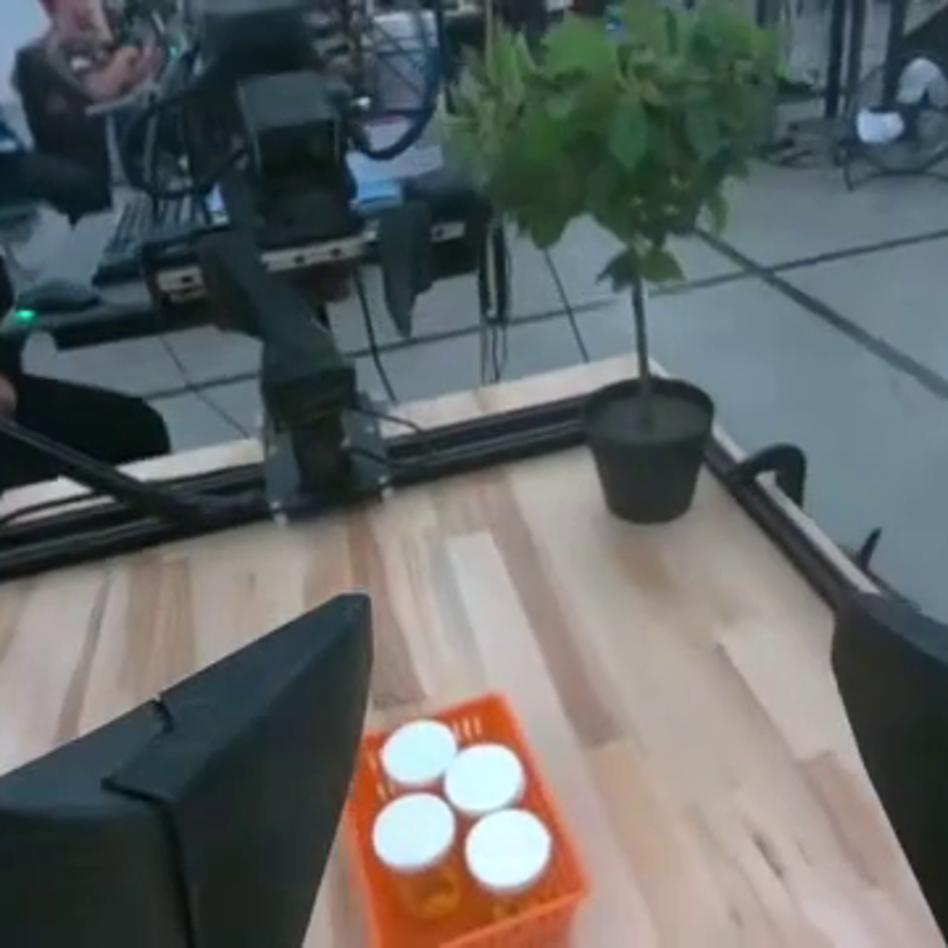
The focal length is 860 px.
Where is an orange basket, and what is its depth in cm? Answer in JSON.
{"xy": [483, 720], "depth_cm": 55.4}
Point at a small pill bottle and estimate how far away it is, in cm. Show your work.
Position in the image: (412, 838)
Edges: (380, 862), (450, 853)
Size in the image = sqrt((450 - 380)^2 + (862 - 853)^2) = 71 px
True size: about 3.8 cm
Distance from the camera = focal length * true size / size in the image = 860 * 3.8 / 71 = 46.0 cm
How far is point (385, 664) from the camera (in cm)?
67.0
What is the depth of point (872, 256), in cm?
335.2
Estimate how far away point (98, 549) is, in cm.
82.2
